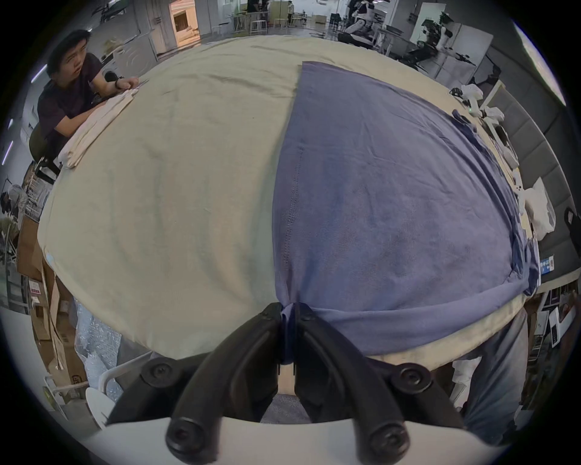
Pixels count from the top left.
Prompt: How far is the spot at <403, 349> from me, looking through this camera? Reply in plain English.
Response: Along the camera's viewing axis, the spot at <403, 349> is 12.8 cm out.

Prompt: is the camera less than 10 cm away from the spot at <379, 311>
Response: no

Prompt: In terms of depth, which comes first from the camera: the spot at <270, 154> or the spot at <250, 232>? Reply in plain English.
Response: Of the spot at <270, 154> and the spot at <250, 232>, the shallower in depth is the spot at <250, 232>.

Prompt: How far do you reckon the spot at <250, 232> is from the spot at <403, 203>? Reply in plain English.
Response: A string stretched from the spot at <250, 232> to the spot at <403, 203> would measure 15.8 cm.

Prompt: What's the length of the vector from the spot at <340, 183> to the spot at <379, 311>? Reply in plain English.
Response: The segment joining the spot at <340, 183> and the spot at <379, 311> has a length of 12.7 cm.

Prompt: How far are the spot at <359, 297> and the spot at <403, 349> from each other? Reply in plain English.
Response: The segment joining the spot at <359, 297> and the spot at <403, 349> has a length of 9.0 cm.

